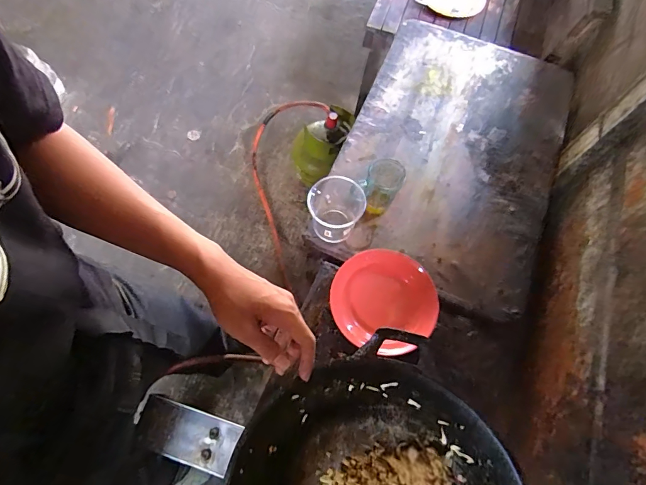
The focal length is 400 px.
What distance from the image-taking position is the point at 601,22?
1.138 meters

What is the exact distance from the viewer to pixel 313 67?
6.454 feet

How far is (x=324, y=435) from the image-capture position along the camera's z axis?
633mm

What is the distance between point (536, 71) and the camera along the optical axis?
1.125 m

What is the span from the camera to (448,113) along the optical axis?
1.056 m

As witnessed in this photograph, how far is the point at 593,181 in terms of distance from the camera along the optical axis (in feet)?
2.943

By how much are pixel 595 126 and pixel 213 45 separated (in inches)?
62.53

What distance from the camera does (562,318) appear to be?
32.14 inches

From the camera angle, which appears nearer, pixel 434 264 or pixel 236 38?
pixel 434 264

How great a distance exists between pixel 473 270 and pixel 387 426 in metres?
0.423

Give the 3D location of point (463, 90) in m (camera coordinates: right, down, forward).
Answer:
(0.369, -0.402, 1.095)

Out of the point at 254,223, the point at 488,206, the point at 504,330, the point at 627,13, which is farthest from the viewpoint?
the point at 254,223

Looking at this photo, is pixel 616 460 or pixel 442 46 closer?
pixel 616 460

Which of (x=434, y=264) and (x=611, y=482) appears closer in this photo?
(x=611, y=482)

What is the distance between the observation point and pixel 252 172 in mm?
1599

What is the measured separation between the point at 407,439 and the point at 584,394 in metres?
0.317

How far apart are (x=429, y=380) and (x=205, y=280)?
0.357m

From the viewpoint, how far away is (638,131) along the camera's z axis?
2.673 feet

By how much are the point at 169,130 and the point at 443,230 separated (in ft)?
4.108

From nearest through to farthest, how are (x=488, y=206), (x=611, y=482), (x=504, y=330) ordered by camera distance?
(x=611, y=482) < (x=504, y=330) < (x=488, y=206)

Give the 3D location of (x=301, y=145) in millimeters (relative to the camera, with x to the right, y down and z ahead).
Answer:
(-80, -345, 1439)

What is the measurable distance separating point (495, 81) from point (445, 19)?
39.4 centimetres

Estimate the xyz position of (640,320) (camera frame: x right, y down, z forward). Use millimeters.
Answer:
(470, 117, 638)
